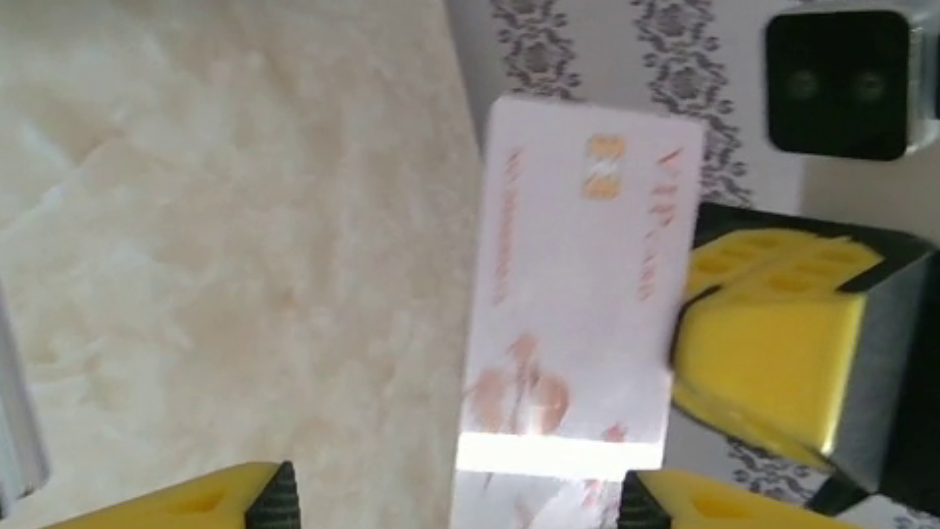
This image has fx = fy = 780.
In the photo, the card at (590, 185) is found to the right of the gripper.
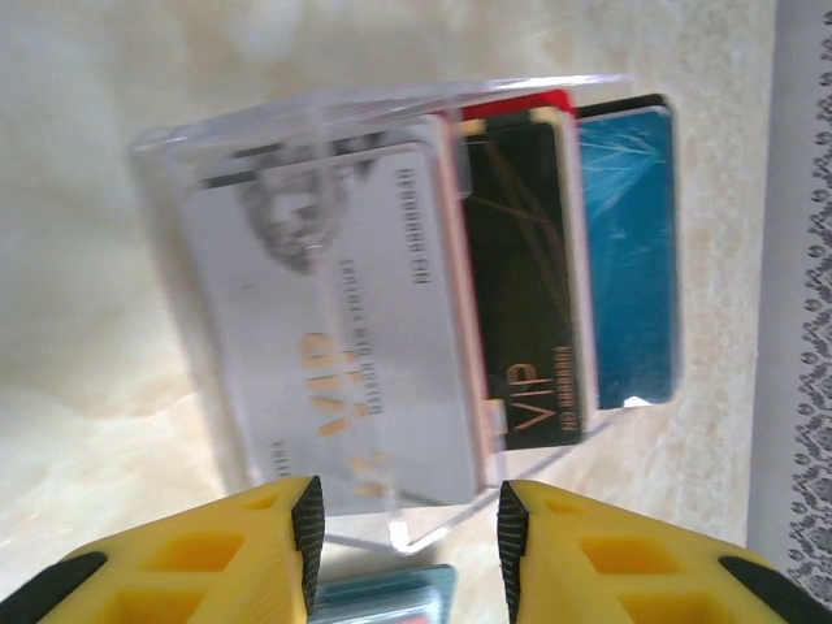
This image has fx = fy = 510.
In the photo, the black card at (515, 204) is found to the right of the gripper.
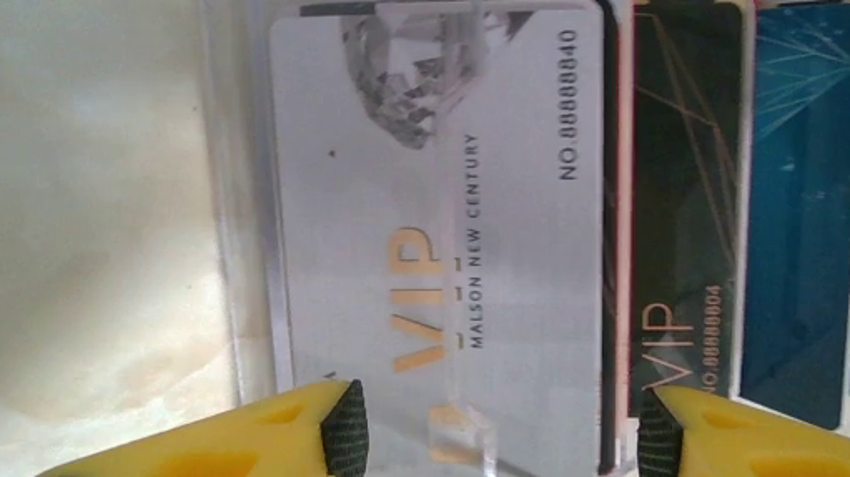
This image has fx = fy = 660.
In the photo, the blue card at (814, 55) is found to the right of the gripper.
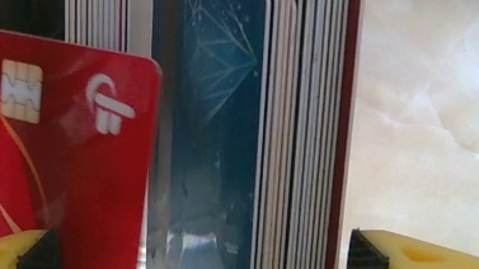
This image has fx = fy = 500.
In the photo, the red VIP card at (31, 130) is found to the left of the gripper.
